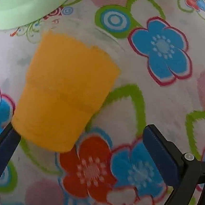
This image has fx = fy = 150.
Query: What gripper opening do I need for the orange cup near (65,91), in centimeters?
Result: That'd be about 5.9 centimeters.
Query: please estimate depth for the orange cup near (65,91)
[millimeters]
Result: About 90 millimeters from the camera.
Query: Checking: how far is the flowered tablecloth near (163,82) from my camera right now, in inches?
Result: Around 5.5 inches.
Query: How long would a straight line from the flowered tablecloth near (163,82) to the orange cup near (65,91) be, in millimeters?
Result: My estimate is 110 millimeters.
